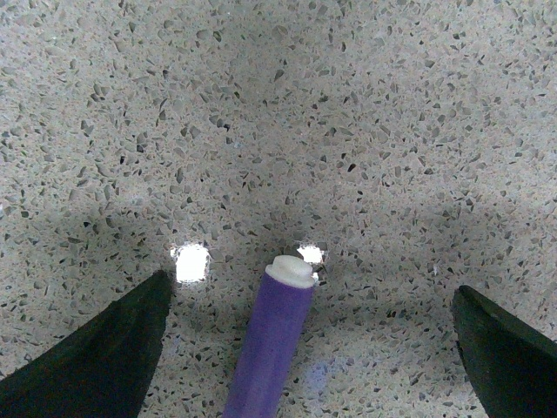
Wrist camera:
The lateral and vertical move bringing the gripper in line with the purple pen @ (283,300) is 0.7 centimetres to the left and 0.1 centimetres down.
